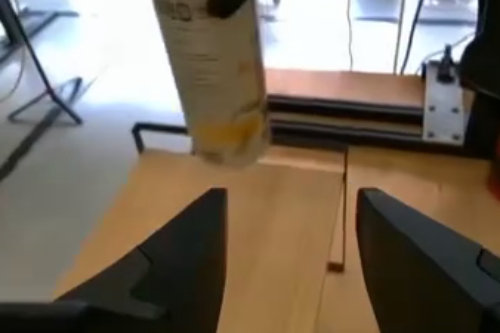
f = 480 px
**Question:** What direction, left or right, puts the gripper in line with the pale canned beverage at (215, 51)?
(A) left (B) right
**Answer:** A

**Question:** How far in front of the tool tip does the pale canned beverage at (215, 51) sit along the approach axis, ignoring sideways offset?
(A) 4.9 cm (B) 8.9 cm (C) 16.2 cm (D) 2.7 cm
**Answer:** C

